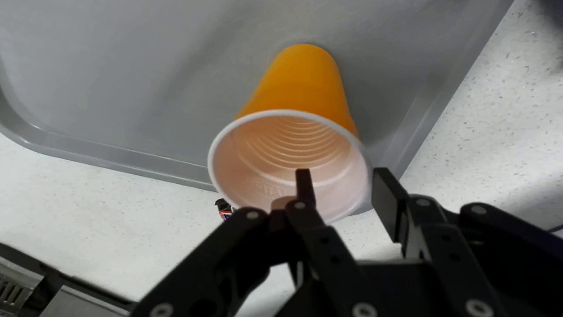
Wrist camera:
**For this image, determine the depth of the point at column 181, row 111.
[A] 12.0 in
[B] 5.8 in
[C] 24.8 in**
[A] 12.0 in

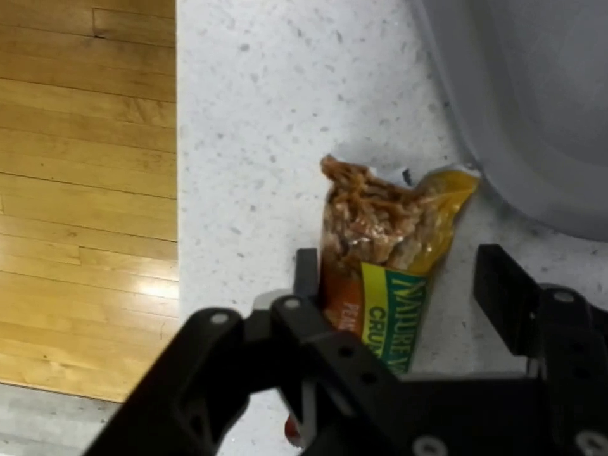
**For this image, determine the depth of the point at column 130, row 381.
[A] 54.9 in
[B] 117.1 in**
[A] 54.9 in

